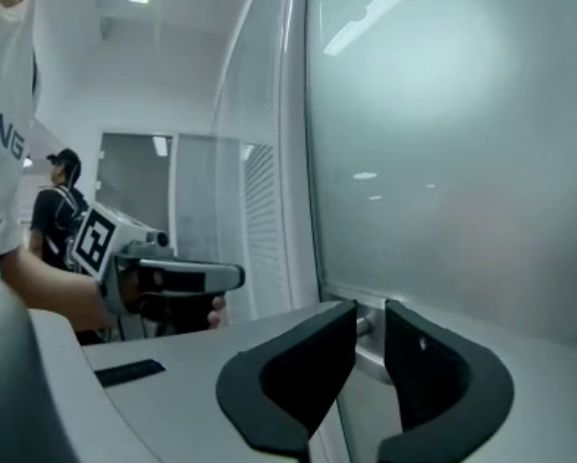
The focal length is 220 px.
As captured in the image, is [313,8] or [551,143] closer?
[551,143]

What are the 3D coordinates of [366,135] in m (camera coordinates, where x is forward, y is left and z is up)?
(0.247, -0.093, 0.119)

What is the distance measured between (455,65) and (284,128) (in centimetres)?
29.3

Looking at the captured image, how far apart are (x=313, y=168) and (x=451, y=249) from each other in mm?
264

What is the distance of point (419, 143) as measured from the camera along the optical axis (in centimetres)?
17.8

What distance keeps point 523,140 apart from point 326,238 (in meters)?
0.289

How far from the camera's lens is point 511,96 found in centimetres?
8.9

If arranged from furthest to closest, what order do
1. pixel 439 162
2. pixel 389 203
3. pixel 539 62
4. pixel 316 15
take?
pixel 316 15
pixel 389 203
pixel 439 162
pixel 539 62

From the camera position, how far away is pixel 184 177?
241.7 centimetres

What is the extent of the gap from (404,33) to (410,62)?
0.149 feet

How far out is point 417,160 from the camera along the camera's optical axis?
18.3cm

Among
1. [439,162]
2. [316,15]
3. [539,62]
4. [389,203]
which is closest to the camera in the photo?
[539,62]

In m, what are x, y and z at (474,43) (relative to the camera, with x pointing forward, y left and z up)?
(0.102, -0.150, 0.162)

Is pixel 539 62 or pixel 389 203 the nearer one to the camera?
pixel 539 62

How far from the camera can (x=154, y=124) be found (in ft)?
7.605

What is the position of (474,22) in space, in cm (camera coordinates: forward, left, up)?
(9.4, -15.1, 18.4)

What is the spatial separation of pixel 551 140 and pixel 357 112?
9.03 inches

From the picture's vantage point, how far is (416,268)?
0.199 m

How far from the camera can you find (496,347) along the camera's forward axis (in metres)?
0.125

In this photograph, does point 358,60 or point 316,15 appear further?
point 316,15

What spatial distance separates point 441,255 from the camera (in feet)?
0.559

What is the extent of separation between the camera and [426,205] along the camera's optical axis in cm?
18.0

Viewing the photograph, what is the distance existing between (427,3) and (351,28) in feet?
0.482
